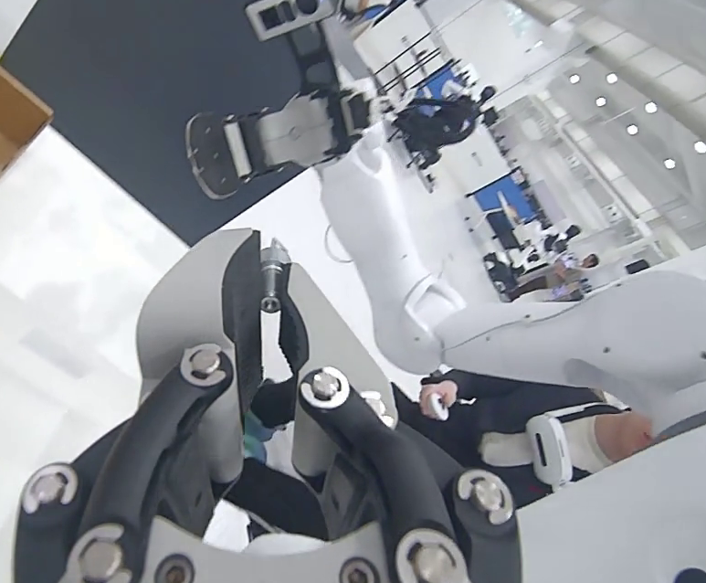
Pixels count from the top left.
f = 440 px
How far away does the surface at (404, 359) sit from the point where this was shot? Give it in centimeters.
61.3 cm
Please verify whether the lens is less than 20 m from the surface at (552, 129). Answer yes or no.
yes
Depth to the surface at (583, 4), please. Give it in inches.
262.7 in
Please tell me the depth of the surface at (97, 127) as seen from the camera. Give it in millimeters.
1075 mm
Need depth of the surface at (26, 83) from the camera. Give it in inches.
38.9 in
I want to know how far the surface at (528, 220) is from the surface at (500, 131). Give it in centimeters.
143.3 cm
